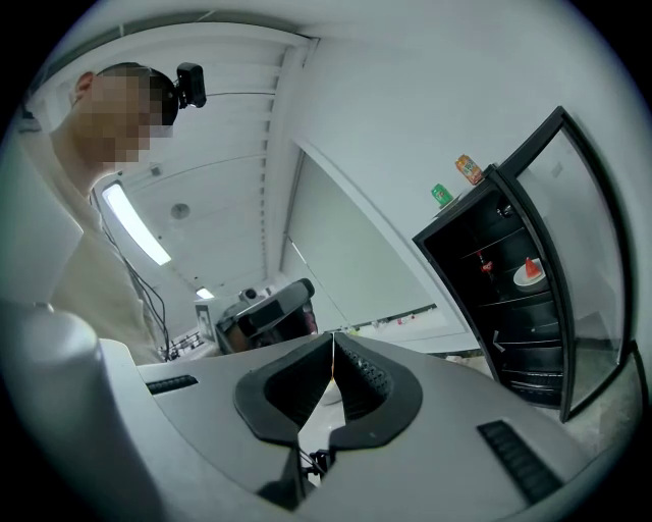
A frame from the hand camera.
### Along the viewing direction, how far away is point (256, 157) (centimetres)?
About 159.7 cm.

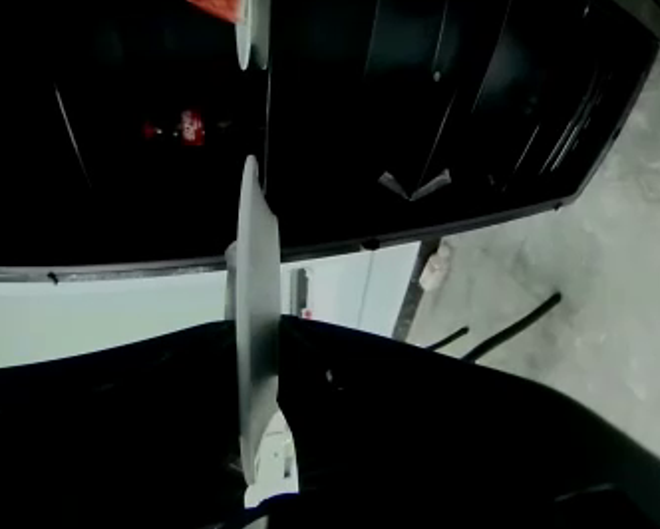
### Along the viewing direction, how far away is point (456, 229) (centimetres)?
About 44.6 cm.

